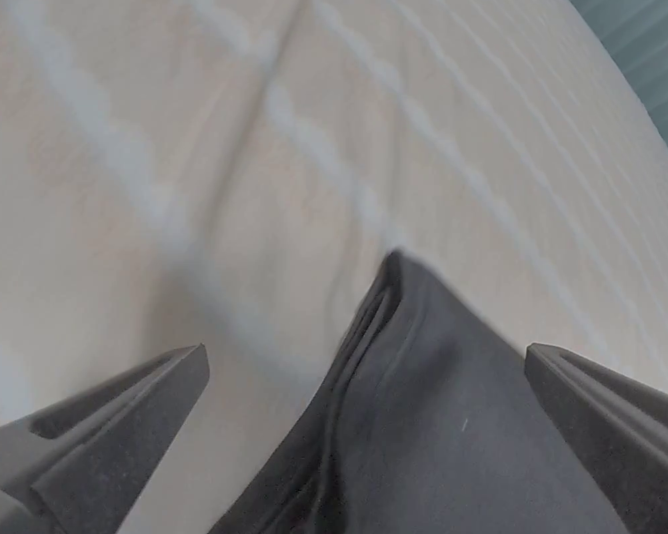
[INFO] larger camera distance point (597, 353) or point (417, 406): point (597, 353)
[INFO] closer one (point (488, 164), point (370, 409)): point (370, 409)
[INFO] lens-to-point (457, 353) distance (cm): 14.7
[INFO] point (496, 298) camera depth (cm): 18.2
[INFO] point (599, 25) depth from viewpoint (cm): 88.6
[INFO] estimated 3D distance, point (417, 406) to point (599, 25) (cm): 156.7
